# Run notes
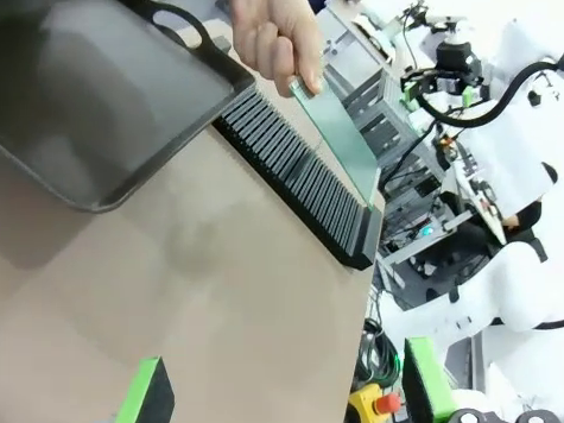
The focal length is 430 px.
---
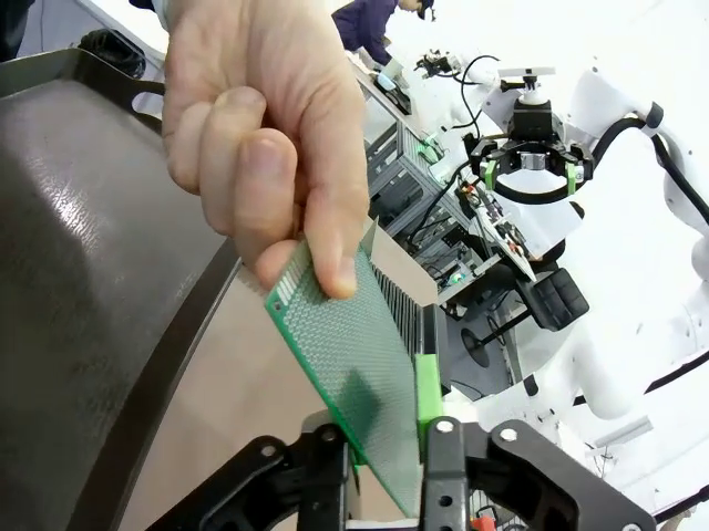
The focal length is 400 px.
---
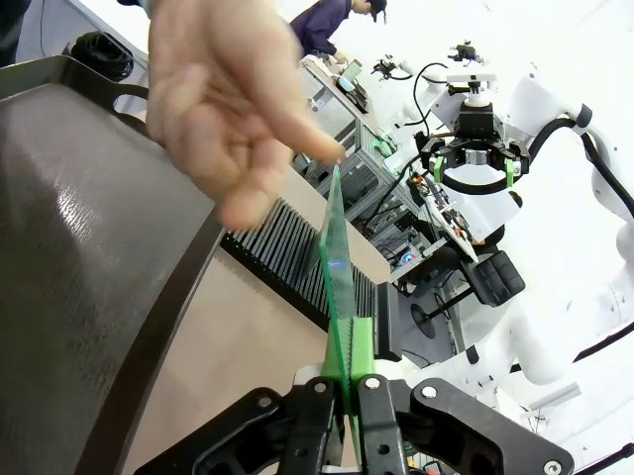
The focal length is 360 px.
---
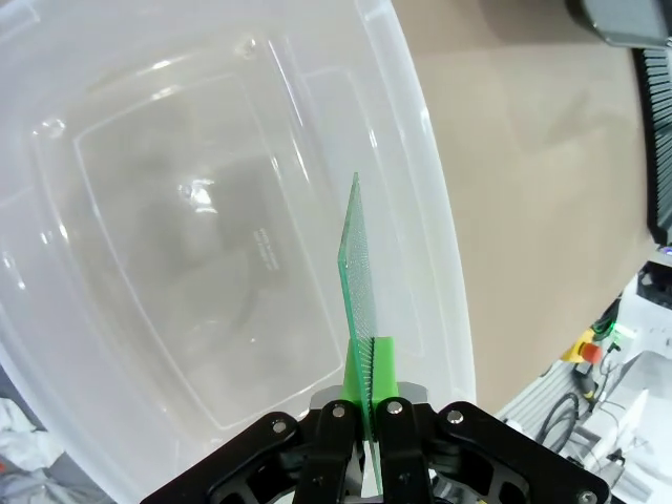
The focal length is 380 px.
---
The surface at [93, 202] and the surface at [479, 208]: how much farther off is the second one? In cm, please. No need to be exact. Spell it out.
Thirteen centimetres
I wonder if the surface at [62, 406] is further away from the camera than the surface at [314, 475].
Yes
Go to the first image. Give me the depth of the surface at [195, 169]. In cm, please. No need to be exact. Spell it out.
Sixty centimetres
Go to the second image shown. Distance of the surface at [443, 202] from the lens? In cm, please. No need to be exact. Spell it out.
Two hundred thirty centimetres
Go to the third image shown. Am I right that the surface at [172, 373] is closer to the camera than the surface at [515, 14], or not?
Yes
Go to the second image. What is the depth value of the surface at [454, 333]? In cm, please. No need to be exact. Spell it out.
Three hundred sixteen centimetres
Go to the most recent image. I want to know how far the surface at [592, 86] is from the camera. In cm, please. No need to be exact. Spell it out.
Thirty-eight centimetres
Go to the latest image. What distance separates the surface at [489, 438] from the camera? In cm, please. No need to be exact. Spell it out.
Nine centimetres
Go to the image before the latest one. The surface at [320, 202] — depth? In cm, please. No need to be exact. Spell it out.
Seventy-seven centimetres
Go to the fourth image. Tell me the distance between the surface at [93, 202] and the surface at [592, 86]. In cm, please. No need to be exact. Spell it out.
Fifty-five centimetres
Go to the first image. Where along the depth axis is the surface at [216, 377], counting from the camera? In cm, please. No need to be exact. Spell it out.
Forty-four centimetres
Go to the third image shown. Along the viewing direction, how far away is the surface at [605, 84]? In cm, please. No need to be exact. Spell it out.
Two hundred sixty-eight centimetres
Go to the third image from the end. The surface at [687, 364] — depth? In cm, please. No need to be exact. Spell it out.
Sixty-three centimetres
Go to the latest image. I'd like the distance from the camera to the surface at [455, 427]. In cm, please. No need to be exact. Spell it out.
Ten centimetres
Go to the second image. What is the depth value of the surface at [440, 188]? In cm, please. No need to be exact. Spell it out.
Two hundred twenty-six centimetres
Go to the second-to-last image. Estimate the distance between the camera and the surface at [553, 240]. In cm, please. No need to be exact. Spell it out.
Two hundred ninety-four centimetres
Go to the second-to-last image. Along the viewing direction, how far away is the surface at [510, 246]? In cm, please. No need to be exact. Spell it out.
Three hundred thirty-one centimetres
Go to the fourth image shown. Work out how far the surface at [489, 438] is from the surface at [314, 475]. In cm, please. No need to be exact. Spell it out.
Five centimetres
